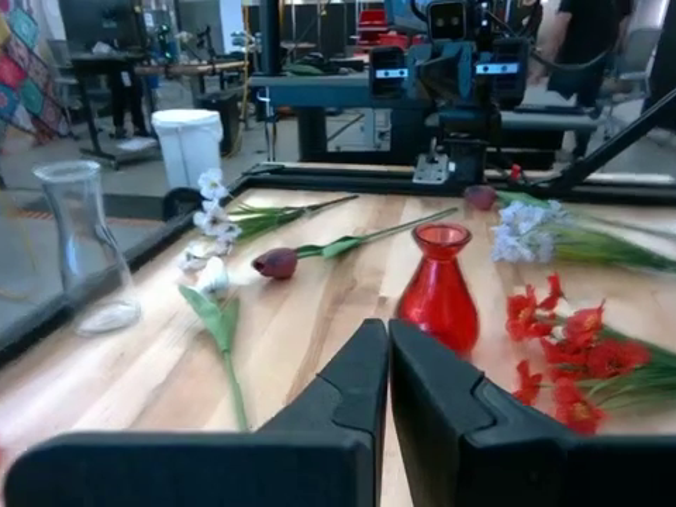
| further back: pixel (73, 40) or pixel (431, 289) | pixel (73, 40) |
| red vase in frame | Yes |
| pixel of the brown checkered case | No brown checkered case in view |
